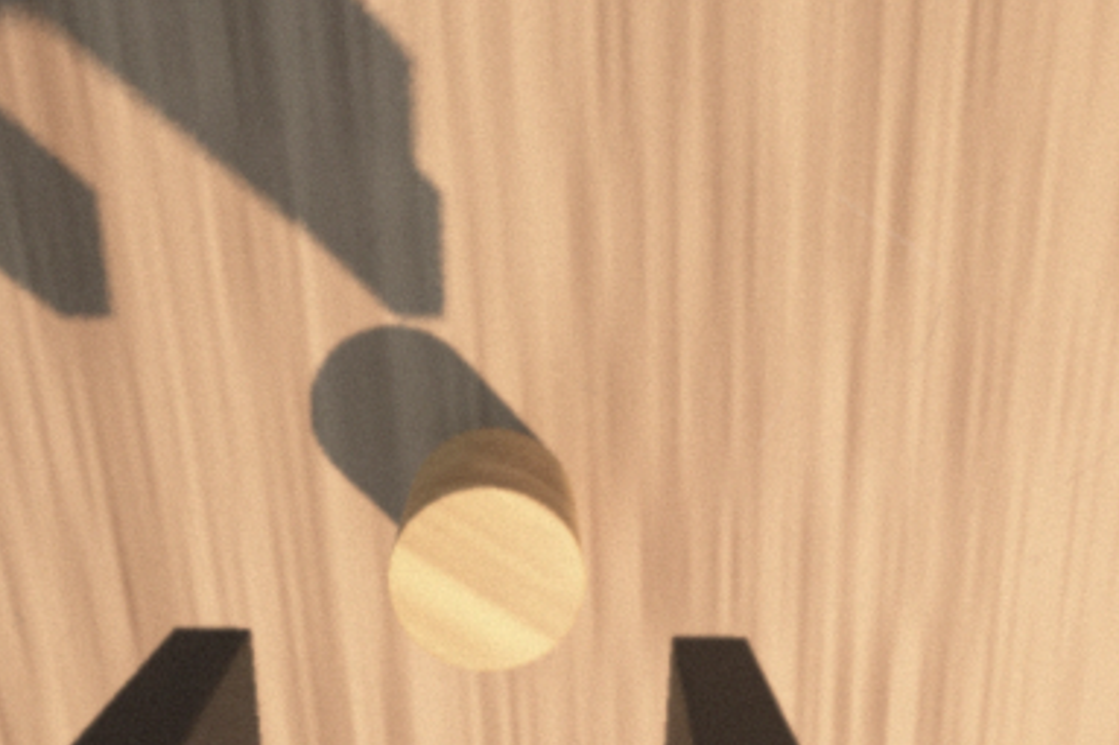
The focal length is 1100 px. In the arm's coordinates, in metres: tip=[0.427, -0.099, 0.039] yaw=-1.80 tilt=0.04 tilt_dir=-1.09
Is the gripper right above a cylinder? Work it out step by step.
Cylinder: at (489, 553)
Where the gripper would land: (478, 565)
Gap right in the image ≈ 0.002 m
Gap up in the image ≈ 0.001 m
Image right, in the arm's axes = (cos(yaw), sin(yaw)) = (cos(-1.80), sin(-1.80)) = (-0.227, -0.974)
Image up, in the arm's axes = (-sin(yaw), cos(yaw)) = (0.974, -0.227)
Move = gap right × image right + gap up × image up = 0.002 × (-0.227, -0.974) + 0.001 × (0.974, -0.227) = (0.001, -0.002) m
Goal = tip + move = (0.427, -0.099) + (0.001, -0.002) = (0.428, -0.101) m
Length of the move = √(0.001² + (-0.002)²) = 0.002 m
Lined up (within 0.02 m)? 0.002 < 0.02, so yes
